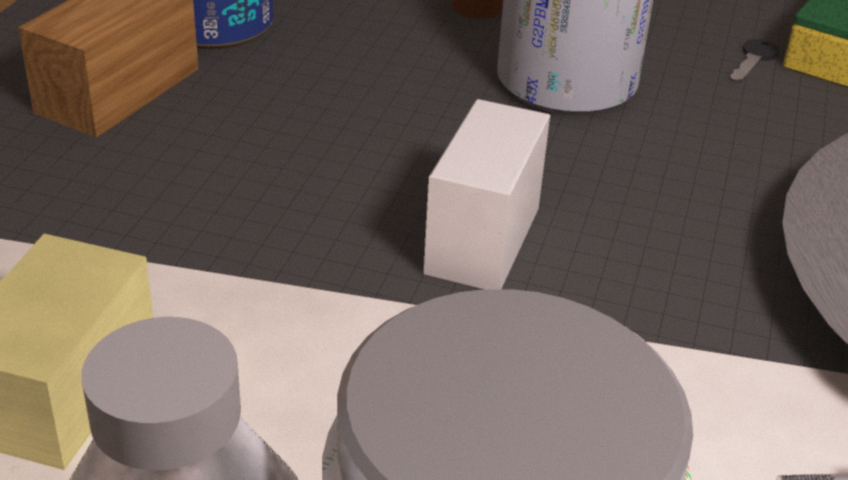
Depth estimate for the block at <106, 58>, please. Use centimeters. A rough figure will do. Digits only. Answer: 57
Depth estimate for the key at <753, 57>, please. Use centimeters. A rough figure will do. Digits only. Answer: 67
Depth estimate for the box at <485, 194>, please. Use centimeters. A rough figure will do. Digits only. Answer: 47
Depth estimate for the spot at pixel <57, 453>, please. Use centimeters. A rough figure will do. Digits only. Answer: 41
